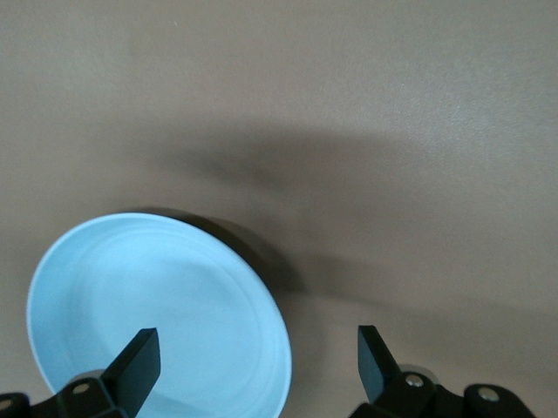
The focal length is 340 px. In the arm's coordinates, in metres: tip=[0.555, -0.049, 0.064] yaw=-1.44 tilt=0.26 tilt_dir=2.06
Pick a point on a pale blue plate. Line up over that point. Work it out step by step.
Pale blue plate: at (125, 273)
Going straight down, the gripper lands at: (289, 276)
Gap right in the image ≈ -0.126 m
Gap up in the image ≈ -0.007 m
Image right, in the arm's axes = (cos(yaw), sin(yaw)) = (cos(-1.44), sin(-1.44)) = (0.130, -0.991)
Image up, in the arm's axes = (-sin(yaw), cos(yaw)) = (0.991, 0.130)
Move = gap right * image right + gap up * image up = -0.126 * (0.130, -0.991) + (-0.007) * (0.991, 0.130) = (-0.023, 0.124) m
Target = tip + move = (0.555, -0.049) + (-0.023, 0.124) = (0.532, 0.075) m
Distance to move = sqrt((-0.023)^2 + 0.124^2) = 0.126 m
Already lined up (within 0.02 m)? 0.126 >= 0.02, so no
